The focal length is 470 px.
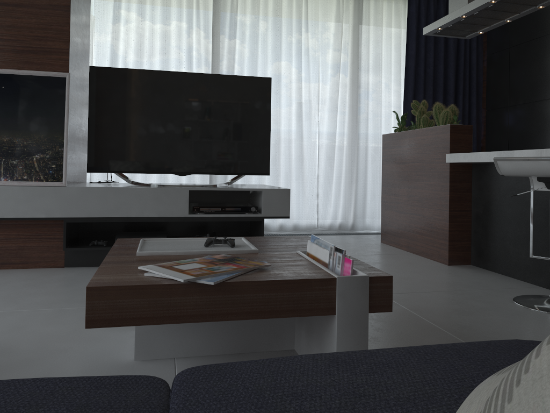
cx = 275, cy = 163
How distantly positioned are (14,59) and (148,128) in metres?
0.89

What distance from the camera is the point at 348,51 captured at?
4961 mm

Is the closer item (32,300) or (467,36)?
(32,300)

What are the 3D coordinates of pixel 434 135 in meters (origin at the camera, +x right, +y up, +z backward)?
(1.15, 0.20, -3.43)

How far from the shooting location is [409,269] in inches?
121

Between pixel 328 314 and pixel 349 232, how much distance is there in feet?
12.2

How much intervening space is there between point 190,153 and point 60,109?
86 cm

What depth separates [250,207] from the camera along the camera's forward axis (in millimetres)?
3154

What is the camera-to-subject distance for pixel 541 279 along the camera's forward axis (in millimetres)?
2665

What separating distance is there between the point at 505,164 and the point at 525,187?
0.69m

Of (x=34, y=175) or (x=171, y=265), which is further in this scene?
(x=34, y=175)

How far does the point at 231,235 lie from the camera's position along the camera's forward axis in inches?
141

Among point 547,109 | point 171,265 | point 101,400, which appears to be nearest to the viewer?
point 101,400

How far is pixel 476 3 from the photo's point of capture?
11.0 feet

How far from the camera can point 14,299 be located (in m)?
2.23

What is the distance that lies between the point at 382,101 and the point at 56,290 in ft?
12.2

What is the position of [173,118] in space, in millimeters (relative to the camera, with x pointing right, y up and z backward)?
(-692, 311, -3242)

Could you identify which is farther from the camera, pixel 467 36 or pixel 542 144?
pixel 542 144

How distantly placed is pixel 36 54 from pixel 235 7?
2.22 m

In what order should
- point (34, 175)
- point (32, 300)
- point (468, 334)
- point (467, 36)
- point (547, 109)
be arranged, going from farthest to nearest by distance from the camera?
point (547, 109) → point (467, 36) → point (34, 175) → point (32, 300) → point (468, 334)

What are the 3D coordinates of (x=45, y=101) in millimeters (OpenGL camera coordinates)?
(-1406, 380, -2905)

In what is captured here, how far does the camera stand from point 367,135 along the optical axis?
499cm

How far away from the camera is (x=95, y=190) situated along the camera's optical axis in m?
2.93
